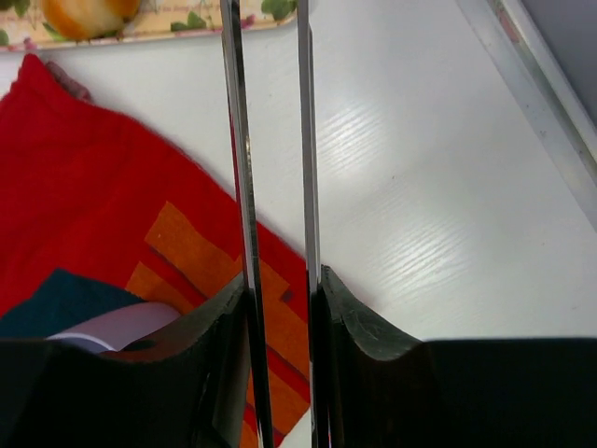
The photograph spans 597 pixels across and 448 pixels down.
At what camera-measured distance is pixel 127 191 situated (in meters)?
0.30

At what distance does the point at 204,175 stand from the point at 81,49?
14.9 cm

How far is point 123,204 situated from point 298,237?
0.15m

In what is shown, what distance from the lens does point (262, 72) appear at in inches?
11.63

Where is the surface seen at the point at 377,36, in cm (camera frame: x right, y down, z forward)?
(6.0, -14.8, 28.6)

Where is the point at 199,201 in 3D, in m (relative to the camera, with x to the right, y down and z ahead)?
(-0.082, -0.021, 0.300)

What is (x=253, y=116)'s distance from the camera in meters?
0.30

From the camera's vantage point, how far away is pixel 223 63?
0.30 metres

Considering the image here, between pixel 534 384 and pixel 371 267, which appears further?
pixel 371 267

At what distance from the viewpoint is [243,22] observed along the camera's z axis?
11.32 inches

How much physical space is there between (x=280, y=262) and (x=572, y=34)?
0.928 ft

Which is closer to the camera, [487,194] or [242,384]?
[242,384]

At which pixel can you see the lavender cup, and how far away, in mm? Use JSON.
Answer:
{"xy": [117, 327], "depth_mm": 235}

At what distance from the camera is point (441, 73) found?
28.5 cm

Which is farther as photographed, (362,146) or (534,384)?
(362,146)

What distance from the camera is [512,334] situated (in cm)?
30.2

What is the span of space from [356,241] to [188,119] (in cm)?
17.1

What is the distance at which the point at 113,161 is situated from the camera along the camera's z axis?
30.3cm

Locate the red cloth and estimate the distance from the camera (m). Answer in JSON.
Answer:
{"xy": [102, 187], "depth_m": 0.306}
